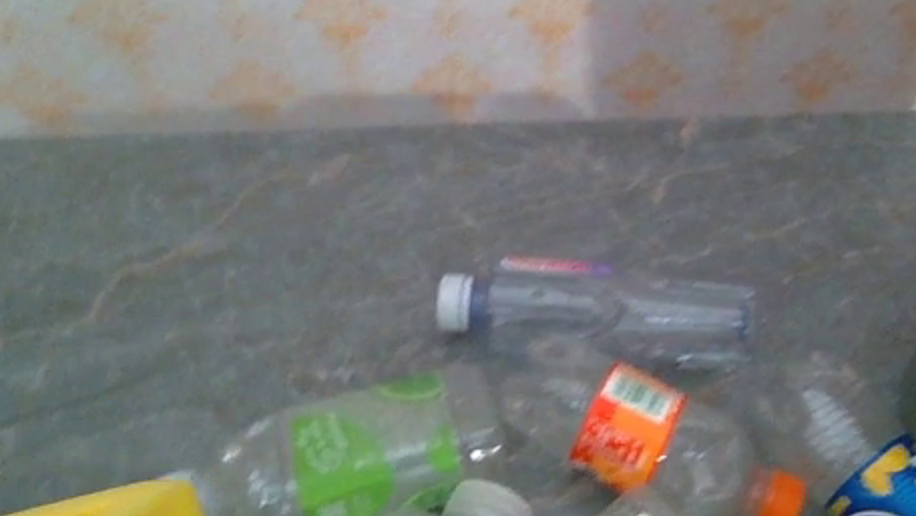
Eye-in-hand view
Direction to move the gripper sideways, toward the white-capped bottle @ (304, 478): left.
direction to move the blue label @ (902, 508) to reach the white-capped bottle, left or right: left
